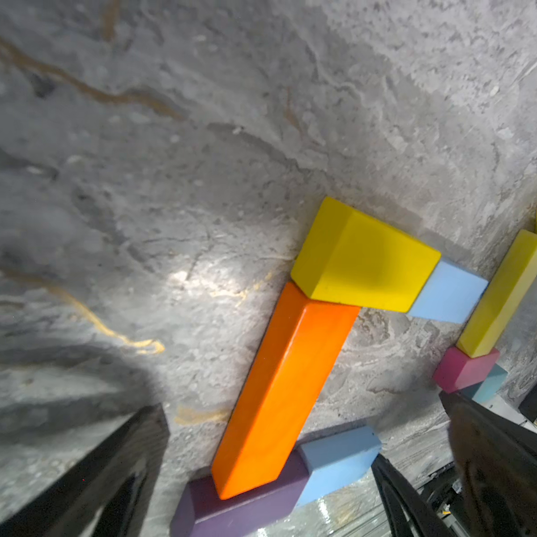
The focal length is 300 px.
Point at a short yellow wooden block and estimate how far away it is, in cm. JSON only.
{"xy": [363, 263], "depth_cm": 10.3}
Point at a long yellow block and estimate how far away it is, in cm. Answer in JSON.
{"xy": [526, 254], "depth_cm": 19.6}
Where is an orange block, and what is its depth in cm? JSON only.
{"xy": [309, 329], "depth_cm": 10.5}
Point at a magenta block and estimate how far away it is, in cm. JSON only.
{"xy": [461, 372], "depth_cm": 21.3}
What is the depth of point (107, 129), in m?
0.064
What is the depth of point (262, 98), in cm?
7.7
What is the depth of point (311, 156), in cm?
9.2
